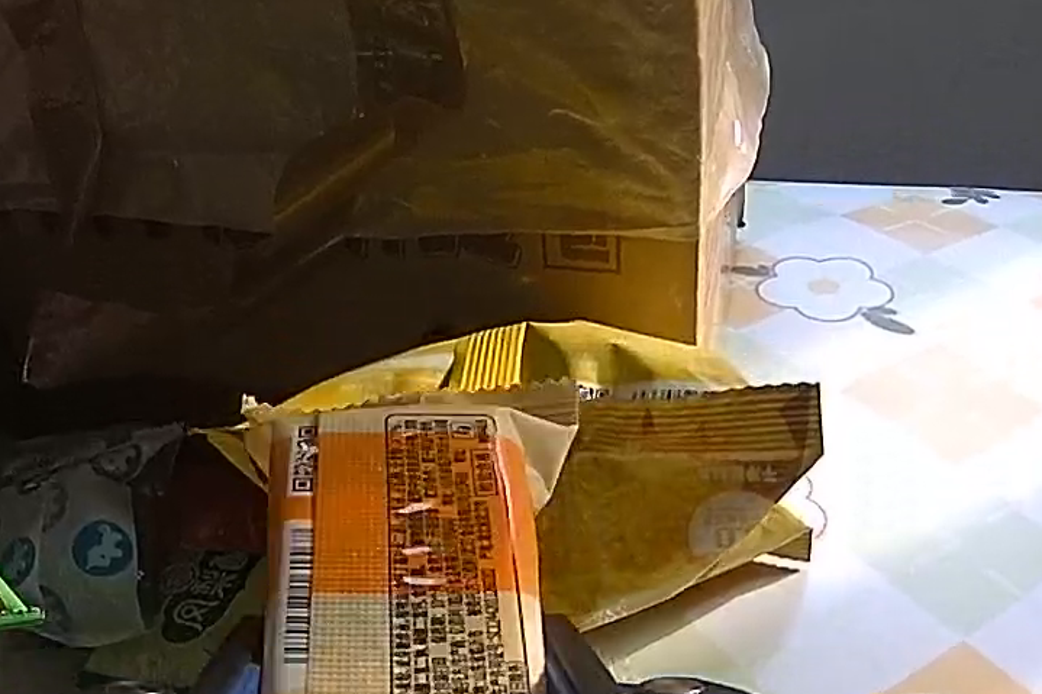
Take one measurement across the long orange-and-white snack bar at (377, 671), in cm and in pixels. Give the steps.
Real size ≈ 3.0 cm
Edge pixels: (264, 671), (544, 671)
Apparent size = 544 - 264 = 280 px
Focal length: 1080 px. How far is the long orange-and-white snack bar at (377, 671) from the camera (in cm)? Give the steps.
Distance from the camera = focal length × real size / apparent size = 1080 × 3.0 / 280 = 11.6 cm
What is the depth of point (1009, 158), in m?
1.457
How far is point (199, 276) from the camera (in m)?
0.306
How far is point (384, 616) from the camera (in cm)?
11.9
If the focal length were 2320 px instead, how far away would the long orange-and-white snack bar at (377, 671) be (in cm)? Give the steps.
Distance from the camera = focal length × real size / apparent size = 2320 × 3.0 / 280 = 24.9 cm
